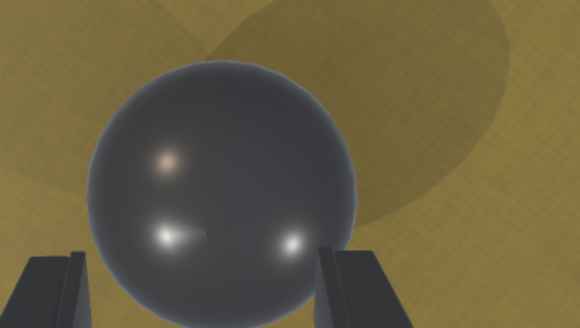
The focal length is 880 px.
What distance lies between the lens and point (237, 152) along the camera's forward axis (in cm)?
16.1

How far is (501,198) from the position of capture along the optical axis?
21.9 centimetres

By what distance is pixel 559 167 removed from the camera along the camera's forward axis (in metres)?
0.22

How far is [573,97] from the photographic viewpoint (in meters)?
0.21

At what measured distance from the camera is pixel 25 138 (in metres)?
0.21

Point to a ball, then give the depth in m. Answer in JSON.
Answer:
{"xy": [220, 195], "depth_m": 0.159}

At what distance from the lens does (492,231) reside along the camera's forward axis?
221 millimetres
